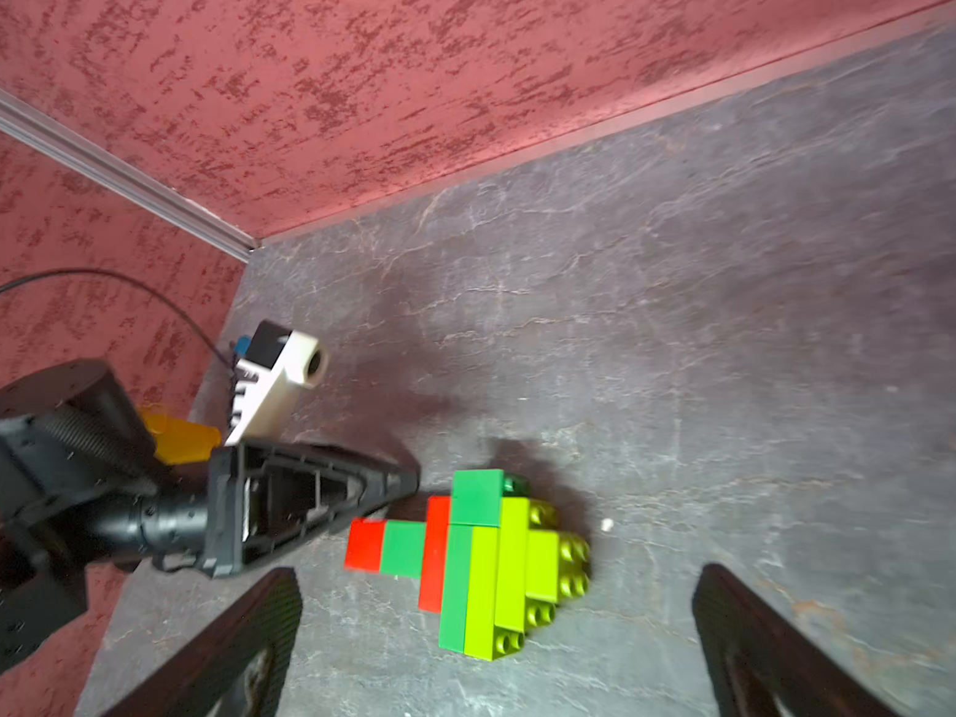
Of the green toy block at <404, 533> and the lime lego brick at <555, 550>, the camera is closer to the lime lego brick.
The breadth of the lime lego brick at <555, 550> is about 32 mm.
